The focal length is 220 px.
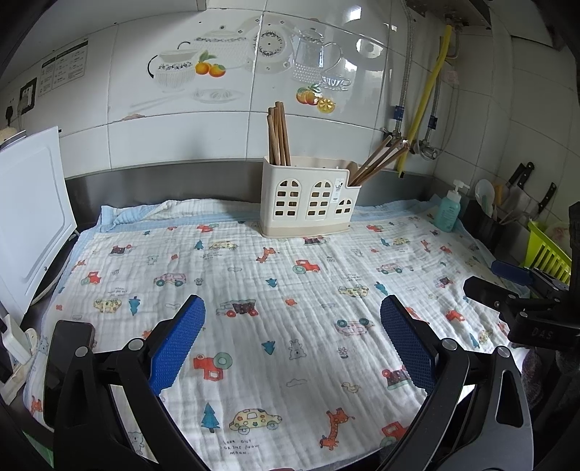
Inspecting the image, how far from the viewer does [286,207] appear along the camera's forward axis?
397mm

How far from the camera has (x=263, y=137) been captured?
46.5 centimetres

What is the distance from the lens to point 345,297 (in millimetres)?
316

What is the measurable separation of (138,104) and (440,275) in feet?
2.364

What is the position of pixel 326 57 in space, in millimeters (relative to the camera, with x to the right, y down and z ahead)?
(77, -406, 389)

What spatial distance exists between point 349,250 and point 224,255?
0.233m

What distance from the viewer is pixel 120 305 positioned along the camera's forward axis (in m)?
0.229

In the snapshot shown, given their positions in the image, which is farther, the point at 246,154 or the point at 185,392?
the point at 246,154

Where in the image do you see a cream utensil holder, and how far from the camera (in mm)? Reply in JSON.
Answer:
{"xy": [308, 198], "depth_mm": 396}

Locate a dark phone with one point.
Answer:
(67, 362)

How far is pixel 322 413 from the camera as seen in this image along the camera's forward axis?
16.9 cm

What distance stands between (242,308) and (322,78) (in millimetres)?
494

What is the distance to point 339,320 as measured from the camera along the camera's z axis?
0.914ft

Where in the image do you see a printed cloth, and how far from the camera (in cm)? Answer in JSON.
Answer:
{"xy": [276, 290], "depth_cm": 31.2}

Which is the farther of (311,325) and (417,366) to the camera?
(311,325)

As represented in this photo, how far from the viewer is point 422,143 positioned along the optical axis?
55.9 centimetres

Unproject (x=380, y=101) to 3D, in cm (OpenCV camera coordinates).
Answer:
(23.2, -35.1, 48.6)

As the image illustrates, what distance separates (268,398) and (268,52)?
575 millimetres

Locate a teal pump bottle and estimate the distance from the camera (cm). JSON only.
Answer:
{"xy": [450, 208], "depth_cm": 53.5}

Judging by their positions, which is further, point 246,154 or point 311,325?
point 246,154

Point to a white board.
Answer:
[33, 217]

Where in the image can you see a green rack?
(547, 254)

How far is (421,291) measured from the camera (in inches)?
13.32
